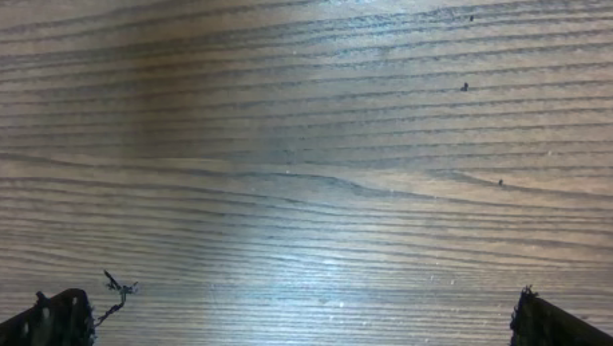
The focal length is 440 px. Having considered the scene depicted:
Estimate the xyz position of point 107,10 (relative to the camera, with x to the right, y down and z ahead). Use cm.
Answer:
(-8.7, -7.1, 18.7)

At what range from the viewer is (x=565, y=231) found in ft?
0.79

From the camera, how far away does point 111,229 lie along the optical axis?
227mm

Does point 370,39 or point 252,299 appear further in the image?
point 252,299

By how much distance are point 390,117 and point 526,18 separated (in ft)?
0.25

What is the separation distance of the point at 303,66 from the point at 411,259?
122 millimetres

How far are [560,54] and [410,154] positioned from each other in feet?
0.28

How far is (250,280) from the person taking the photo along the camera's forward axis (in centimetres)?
24.3

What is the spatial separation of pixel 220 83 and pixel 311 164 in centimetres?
5.9

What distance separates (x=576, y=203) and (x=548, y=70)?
77mm

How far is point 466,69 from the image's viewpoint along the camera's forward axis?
0.20 meters

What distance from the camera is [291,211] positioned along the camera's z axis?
0.23m

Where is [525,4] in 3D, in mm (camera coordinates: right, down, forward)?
(100, -77, 195)

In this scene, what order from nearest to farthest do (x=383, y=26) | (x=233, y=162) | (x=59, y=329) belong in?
(x=59, y=329) → (x=383, y=26) → (x=233, y=162)

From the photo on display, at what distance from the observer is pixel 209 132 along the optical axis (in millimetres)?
210

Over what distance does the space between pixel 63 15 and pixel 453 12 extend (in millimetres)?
173

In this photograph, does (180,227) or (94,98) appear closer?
(94,98)

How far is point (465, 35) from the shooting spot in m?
0.20

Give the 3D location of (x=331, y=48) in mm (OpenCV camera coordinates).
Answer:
(11, -57, 198)

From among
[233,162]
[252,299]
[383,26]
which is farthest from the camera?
[252,299]

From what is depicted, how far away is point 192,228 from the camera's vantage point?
9.01 inches

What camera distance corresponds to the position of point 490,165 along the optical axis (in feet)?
0.73

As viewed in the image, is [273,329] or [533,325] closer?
[533,325]
